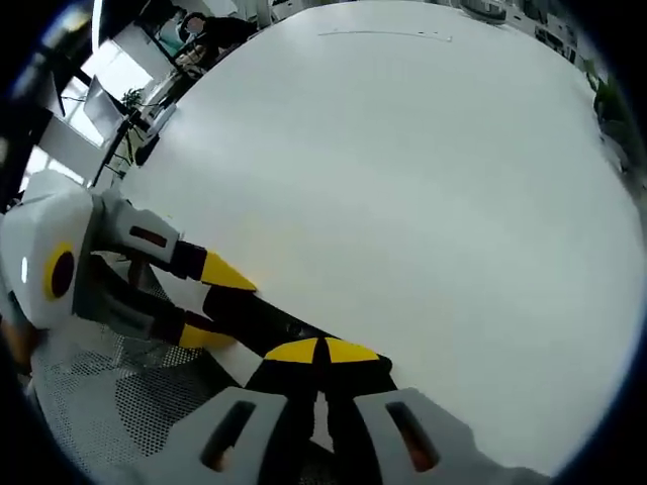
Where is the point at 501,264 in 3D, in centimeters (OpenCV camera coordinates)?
(12.5, 1.4, 10.9)

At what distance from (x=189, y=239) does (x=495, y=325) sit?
29.2 cm

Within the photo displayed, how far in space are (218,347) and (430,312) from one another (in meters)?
0.171

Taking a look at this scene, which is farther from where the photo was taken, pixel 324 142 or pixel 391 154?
pixel 324 142

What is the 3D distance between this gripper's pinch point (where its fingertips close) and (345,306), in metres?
0.017

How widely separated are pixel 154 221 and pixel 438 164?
0.679ft

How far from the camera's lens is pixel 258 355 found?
140 mm

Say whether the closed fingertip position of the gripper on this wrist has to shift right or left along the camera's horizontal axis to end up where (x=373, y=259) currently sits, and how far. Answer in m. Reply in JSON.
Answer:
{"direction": "right", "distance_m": 0.023}

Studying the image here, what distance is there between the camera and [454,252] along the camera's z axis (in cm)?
12.4

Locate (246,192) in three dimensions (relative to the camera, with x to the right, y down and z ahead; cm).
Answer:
(-7.4, -5.1, 19.6)

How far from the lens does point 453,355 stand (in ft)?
0.342

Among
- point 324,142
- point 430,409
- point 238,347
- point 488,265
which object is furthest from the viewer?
point 324,142

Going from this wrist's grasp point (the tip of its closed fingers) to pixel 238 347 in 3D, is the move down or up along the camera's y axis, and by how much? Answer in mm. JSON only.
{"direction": "down", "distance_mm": 29}

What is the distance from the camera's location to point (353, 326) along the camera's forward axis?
13.1 centimetres

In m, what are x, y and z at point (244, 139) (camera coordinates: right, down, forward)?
(-0.096, -0.129, 0.229)

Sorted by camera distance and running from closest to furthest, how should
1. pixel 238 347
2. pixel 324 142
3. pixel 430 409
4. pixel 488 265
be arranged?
pixel 430 409
pixel 488 265
pixel 238 347
pixel 324 142

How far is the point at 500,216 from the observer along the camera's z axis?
0.117 m

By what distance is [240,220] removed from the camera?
0.188m

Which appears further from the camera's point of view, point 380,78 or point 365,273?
point 380,78

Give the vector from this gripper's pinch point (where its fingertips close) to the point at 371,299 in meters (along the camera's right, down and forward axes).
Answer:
(0.021, -0.019, 0.005)

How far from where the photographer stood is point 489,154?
13.1 cm

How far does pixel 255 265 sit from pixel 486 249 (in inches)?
6.97

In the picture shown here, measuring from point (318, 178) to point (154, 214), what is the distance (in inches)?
5.10

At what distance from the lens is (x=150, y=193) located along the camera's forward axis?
0.298 m

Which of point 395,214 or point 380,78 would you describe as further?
point 380,78

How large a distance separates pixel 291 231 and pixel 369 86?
0.632 feet

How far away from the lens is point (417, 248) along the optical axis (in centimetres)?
13.3
